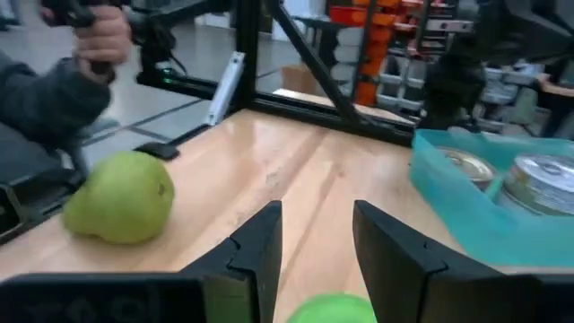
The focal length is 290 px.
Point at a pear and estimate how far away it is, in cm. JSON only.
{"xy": [118, 207], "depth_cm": 22.7}
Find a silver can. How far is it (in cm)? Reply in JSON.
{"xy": [536, 189], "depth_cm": 30.3}
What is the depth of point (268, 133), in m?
0.502
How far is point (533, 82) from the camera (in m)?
1.700
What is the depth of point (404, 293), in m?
0.067
